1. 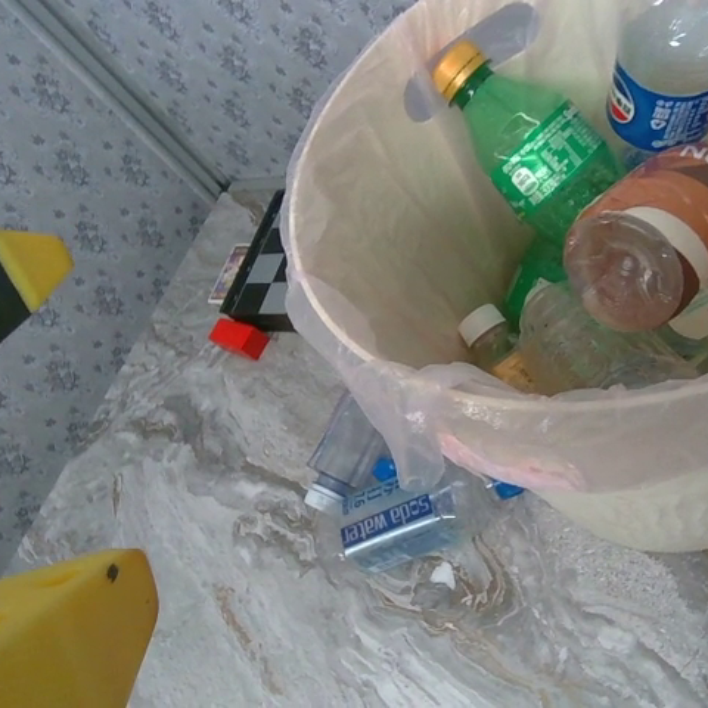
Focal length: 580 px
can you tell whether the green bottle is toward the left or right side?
Right
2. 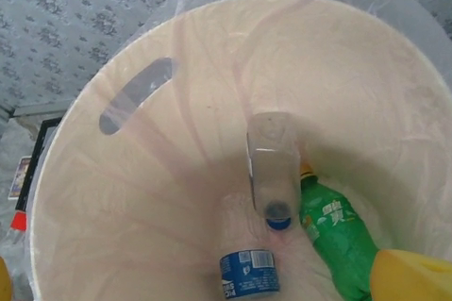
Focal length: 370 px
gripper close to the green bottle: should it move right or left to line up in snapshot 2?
Right
